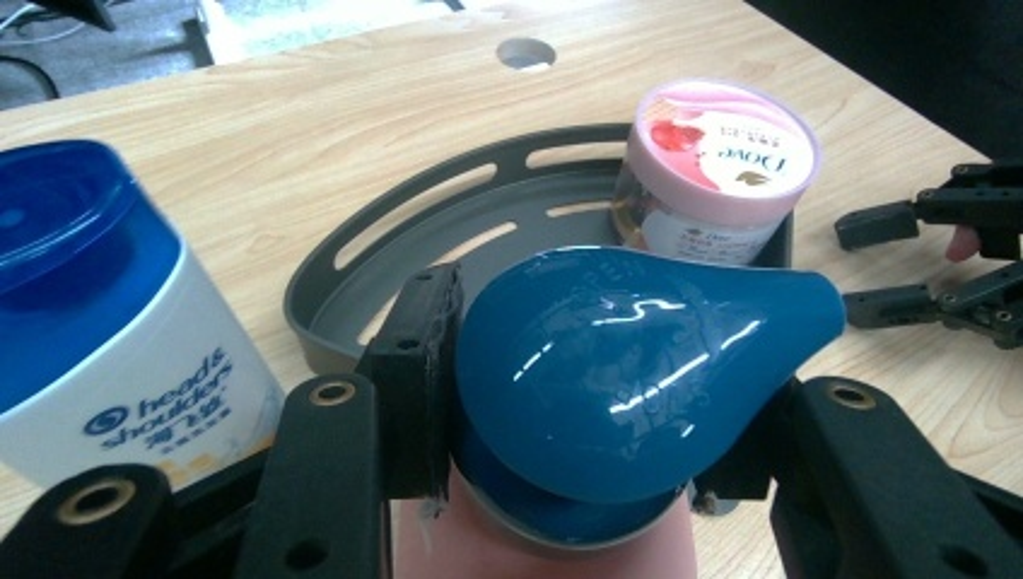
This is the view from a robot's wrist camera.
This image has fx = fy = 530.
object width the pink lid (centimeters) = 9
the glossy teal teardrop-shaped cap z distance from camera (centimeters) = 7
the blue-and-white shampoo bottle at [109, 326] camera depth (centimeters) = 10
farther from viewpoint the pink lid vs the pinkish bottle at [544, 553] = pink lid
